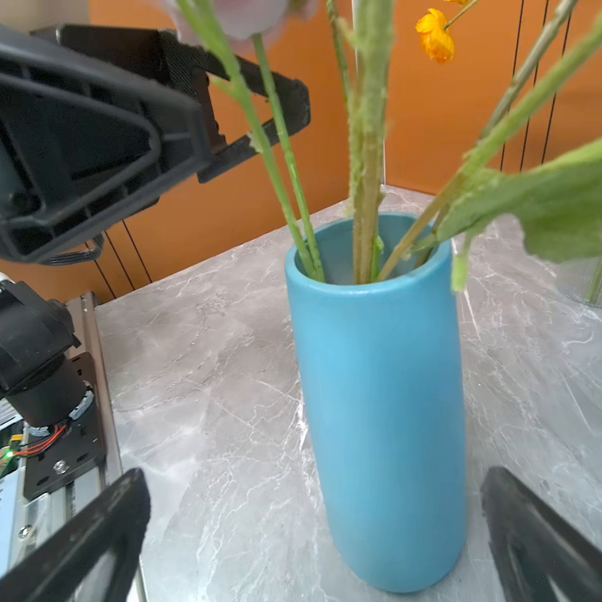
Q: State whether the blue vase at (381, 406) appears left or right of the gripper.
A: Right
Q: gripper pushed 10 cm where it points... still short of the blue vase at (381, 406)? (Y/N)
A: N
